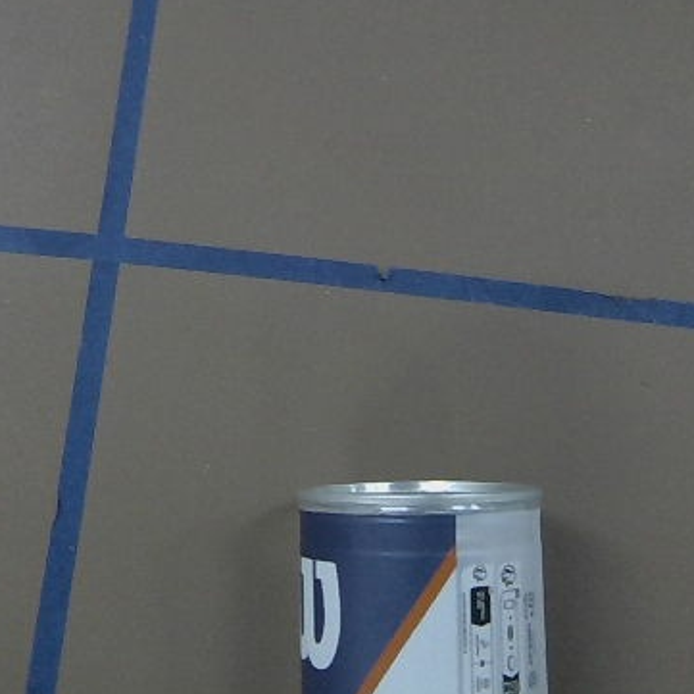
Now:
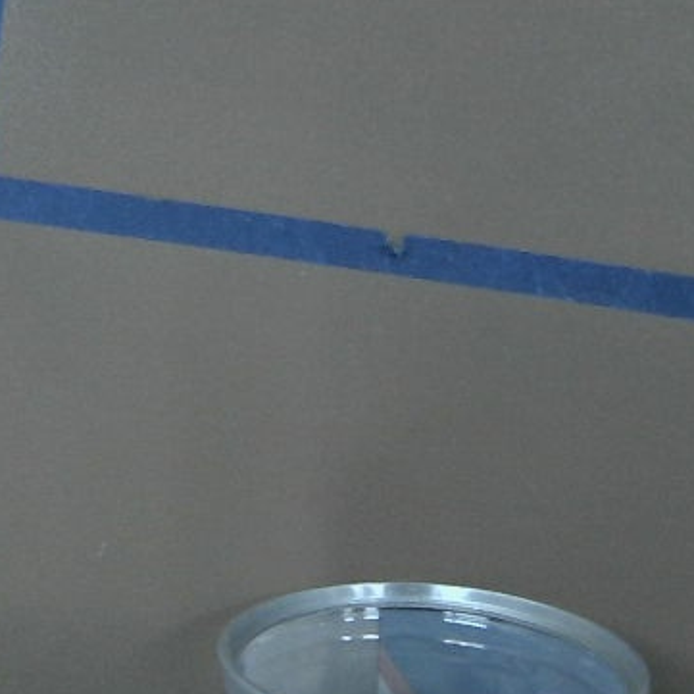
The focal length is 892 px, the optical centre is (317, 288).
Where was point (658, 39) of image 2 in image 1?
[534, 148]
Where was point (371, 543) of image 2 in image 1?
[378, 459]
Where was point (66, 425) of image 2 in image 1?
[182, 392]
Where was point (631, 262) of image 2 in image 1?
[527, 280]
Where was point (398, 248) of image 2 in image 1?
[385, 275]
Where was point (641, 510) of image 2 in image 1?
[543, 432]
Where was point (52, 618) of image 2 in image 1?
[175, 516]
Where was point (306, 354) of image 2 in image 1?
[331, 342]
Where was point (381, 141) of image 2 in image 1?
[372, 211]
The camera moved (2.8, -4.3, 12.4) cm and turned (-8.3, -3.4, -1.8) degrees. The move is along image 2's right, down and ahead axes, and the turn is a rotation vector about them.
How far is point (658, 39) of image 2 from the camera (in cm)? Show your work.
Match in image 1: (534, 148)
Lens distortion: small
Without the rotation = (534, 148) rotated by (8.3, 3.4, 1.8) degrees = (606, 16)
Disparity in x = 606 − 658 = -52 px
Pixels from centre = 606 − 317 = 289 px
Depth = (focal length × move right − pixels from centre × move ahead) / disparity = (892 × 2.8 − 289 × 12.4) / (-52) = (2497.6 − 3583.6) / (-52) = -1086 / (-52) = 20.9 cm
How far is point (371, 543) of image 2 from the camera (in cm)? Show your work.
Match in image 1: (378, 459)
Lens distortion: small
Without the rotation = (378, 459) rotated by (8.3, 3.4, 1.8) degrees = (427, 331)
Disparity in y = 331 − 543 = -212 px
Pixels from centre = 331 − 288 = 43 px
Depth = (focal length × move down − pixels from centre × move ahead) / disparity = (892 × (-4.3) − 43 × 12.4) / (-212) = (-3835.6 − 533.2) / (-212) = -4368.8 / (-212) = 20.6 cm
